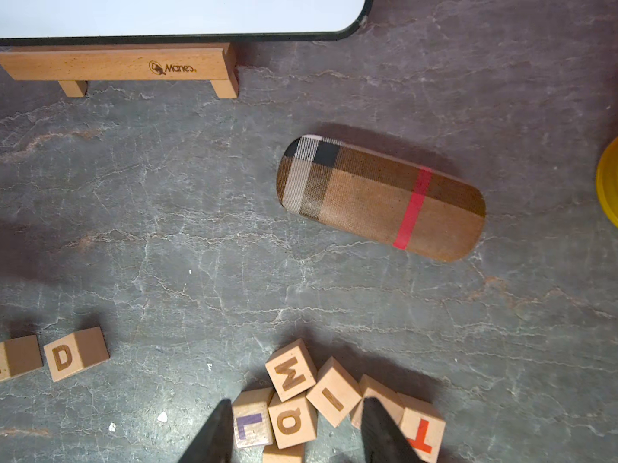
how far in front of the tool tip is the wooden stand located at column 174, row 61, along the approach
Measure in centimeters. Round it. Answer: 20 cm.
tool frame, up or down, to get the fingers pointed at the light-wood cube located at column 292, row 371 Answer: Down.
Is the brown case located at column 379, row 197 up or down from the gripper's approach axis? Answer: Up.
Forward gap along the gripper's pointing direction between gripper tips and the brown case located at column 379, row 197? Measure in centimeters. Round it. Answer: 15 cm.
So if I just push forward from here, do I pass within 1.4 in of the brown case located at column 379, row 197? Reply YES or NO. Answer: NO.
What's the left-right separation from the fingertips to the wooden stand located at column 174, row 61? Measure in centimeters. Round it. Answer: Left 9 cm.
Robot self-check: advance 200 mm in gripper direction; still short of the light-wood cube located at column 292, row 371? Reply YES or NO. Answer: NO.
